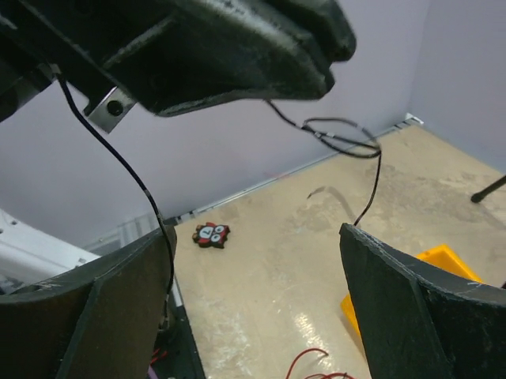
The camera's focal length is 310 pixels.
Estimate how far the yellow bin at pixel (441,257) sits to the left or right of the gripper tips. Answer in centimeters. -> 27.3 centimeters right
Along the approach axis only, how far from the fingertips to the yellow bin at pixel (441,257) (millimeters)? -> 141 millimeters
